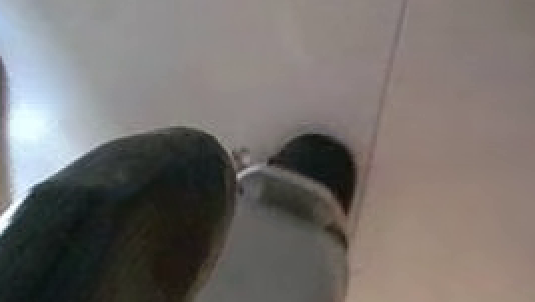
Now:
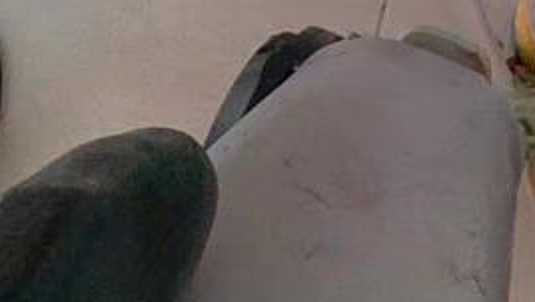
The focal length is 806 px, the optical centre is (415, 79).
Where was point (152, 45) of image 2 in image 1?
out of view
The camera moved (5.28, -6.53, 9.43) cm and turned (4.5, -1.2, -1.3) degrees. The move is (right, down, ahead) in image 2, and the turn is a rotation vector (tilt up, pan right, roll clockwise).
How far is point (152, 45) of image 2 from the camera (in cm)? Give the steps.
Same point in image 1: out of view, so can't triangulate
Estimated depth: about 54.6 cm
